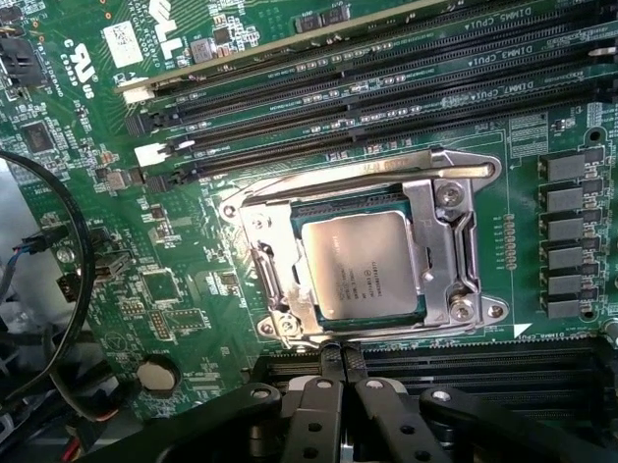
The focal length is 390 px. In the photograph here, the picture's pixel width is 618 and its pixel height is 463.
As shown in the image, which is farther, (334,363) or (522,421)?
(334,363)

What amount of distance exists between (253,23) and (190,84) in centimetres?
3.0

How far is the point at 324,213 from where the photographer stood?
0.142m

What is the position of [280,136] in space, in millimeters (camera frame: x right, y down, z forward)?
(-10, -33, 137)

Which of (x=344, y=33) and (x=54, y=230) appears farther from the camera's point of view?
(x=54, y=230)

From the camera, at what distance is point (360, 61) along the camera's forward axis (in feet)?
0.401

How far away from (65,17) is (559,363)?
0.226 m

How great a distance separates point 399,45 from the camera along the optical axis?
0.390 ft

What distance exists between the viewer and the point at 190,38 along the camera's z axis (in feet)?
0.434

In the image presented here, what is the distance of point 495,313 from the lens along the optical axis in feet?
0.491

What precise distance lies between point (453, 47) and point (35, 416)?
286 millimetres

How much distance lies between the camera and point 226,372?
19.0cm

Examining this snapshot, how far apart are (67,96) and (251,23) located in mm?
80

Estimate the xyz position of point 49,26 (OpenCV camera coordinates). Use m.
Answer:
(-0.095, -0.075, 0.140)

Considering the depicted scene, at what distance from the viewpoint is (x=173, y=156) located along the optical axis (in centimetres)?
13.6

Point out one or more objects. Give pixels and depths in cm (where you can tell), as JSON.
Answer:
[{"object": "black cable", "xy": [86, 253]}, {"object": "cpu", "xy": [360, 262], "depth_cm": 14.4}]

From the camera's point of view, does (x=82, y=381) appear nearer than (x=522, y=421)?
No

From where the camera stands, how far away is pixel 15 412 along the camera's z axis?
21.5 cm
